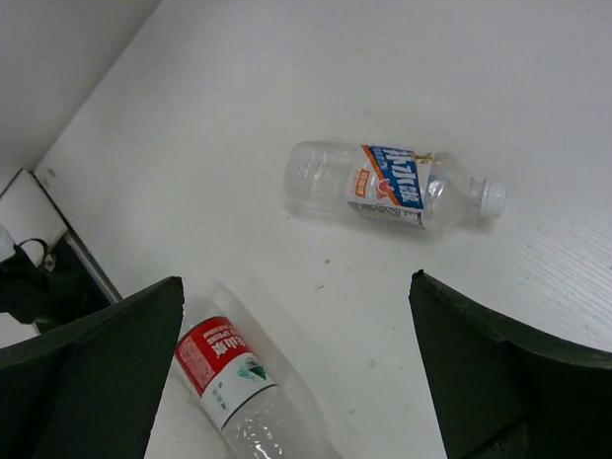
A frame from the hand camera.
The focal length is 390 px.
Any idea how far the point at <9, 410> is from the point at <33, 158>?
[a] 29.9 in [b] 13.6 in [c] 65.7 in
[a]
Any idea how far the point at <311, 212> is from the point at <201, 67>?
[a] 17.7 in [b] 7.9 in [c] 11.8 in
[c]
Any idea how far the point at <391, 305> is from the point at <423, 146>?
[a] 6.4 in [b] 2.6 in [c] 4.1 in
[a]
